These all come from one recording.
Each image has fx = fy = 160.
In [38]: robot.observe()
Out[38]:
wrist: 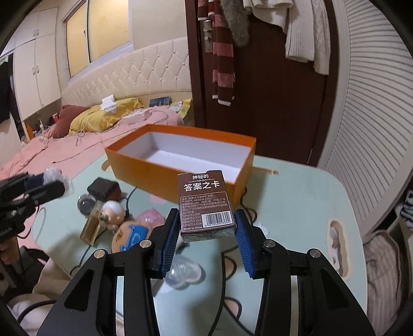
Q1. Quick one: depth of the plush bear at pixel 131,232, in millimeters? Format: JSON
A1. {"result_mm": 152}

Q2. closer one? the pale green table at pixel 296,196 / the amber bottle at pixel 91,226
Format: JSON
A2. {"result": "amber bottle"}

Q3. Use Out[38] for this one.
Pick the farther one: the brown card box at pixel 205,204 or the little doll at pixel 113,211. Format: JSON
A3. {"result": "little doll"}

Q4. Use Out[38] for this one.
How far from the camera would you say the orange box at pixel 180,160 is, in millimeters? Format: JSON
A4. {"result_mm": 319}

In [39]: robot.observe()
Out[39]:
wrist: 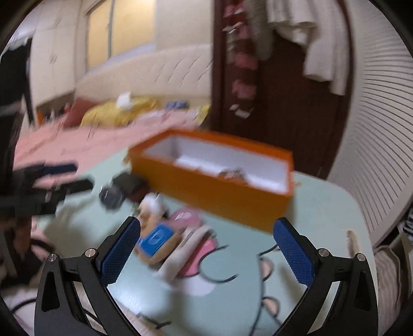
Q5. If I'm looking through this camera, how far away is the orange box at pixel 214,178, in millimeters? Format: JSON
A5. {"result_mm": 181}

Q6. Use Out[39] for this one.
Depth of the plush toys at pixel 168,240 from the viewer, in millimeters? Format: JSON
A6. {"result_mm": 145}

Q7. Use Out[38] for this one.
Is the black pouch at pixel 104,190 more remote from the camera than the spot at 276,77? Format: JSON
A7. {"result": false}

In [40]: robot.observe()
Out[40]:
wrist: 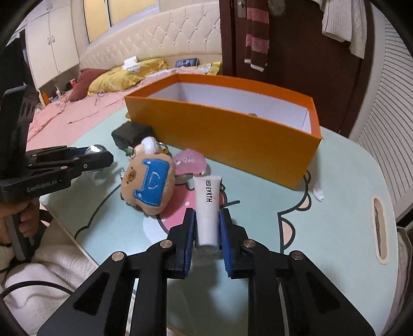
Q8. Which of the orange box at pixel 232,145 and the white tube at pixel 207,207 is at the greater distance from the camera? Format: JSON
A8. {"result": "orange box"}

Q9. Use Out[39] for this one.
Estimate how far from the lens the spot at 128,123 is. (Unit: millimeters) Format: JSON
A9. {"result_mm": 828}

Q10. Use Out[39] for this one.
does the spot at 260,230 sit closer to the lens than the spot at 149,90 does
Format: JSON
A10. {"result": true}

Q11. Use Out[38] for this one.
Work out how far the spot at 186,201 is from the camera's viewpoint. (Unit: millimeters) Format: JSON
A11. {"result_mm": 114}

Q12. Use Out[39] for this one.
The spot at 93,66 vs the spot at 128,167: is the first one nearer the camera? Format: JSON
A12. {"result": false}

